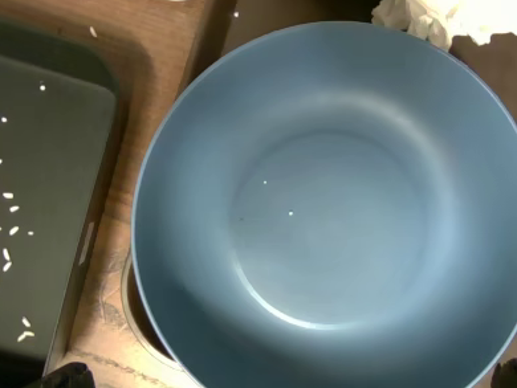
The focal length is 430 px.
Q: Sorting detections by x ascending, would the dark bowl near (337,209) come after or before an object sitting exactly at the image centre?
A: After.
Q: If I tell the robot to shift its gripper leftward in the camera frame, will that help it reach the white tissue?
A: No.
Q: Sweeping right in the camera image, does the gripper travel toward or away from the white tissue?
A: Toward.
